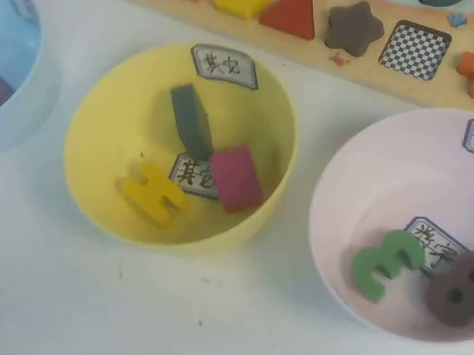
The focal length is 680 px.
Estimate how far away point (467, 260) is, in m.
0.344
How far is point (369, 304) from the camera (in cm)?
34.5
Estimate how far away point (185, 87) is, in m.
0.371
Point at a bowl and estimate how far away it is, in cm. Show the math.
Pixel: (382, 185)
Edges: (438, 109), (438, 341)
Apparent size = 341 - 109 = 232 px
Actual size ~ 11.3 cm
Distance = focal length * actual size / apparent size = 680 * 11.3 / 232 = 33.1 cm
